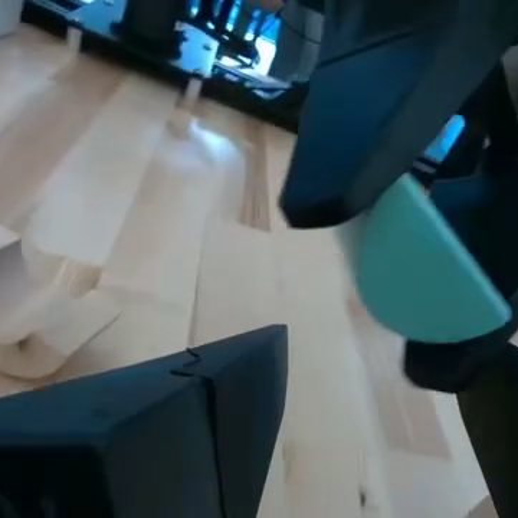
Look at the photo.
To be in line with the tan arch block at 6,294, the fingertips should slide 0.13 meters to the left.
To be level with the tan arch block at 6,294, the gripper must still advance 0.06 meters.
